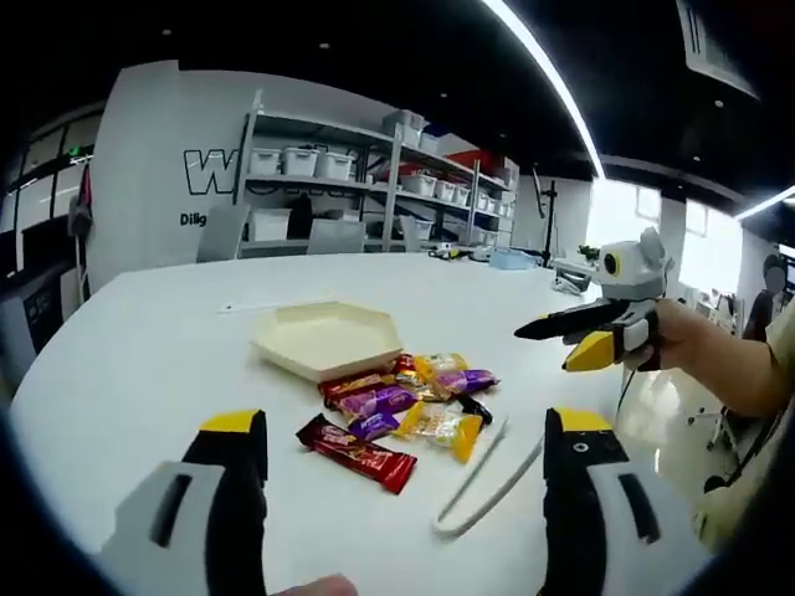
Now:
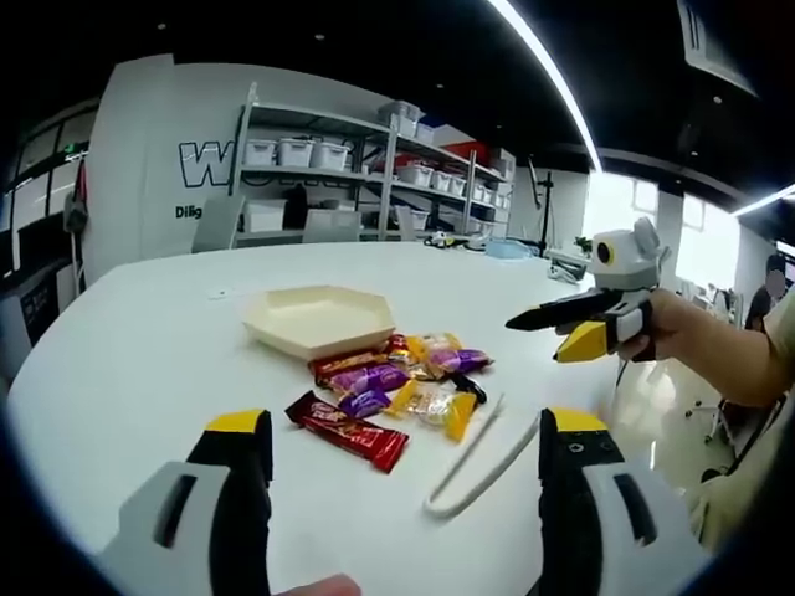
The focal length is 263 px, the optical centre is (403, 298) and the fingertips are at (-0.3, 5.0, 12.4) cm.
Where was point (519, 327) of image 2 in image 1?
[528, 336]
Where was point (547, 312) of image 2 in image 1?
[555, 321]
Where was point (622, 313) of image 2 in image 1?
[629, 323]
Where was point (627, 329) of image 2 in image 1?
[634, 339]
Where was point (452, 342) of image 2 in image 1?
[459, 362]
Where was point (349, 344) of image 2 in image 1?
[358, 366]
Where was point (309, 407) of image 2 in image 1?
[320, 431]
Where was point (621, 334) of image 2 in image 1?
[628, 344]
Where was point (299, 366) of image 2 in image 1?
[309, 388]
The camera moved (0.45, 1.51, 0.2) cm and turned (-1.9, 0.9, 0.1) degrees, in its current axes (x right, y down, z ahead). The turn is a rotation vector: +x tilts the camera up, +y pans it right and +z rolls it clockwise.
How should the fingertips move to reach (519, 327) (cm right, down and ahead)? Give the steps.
Same point in image 1: (528, 336)
Lens distortion: too large to triangulate
Depth ~ 26.3 cm
Right of the camera ~ 12.6 cm
Down from the camera ~ 3.1 cm
Offset = (right, down, depth) - fingertips = (12.6, 3.1, 26.3) - (-0.3, 5.0, 12.4) = (12.9, -1.9, 13.9) cm
Is that point where the fingertips would close? no
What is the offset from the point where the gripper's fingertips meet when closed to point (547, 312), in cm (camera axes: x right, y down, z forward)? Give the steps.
Same point in image 1: (555, 321)
Lens distortion: too large to triangulate
Depth ~ 26.0 cm
Right of the camera ~ 15.9 cm
Down from the camera ~ 1.6 cm
Offset = (right, down, depth) - fingertips = (15.9, 1.6, 26.0) - (-0.3, 5.0, 12.4) = (16.2, -3.4, 13.6) cm
Is that point where the fingertips would close? no
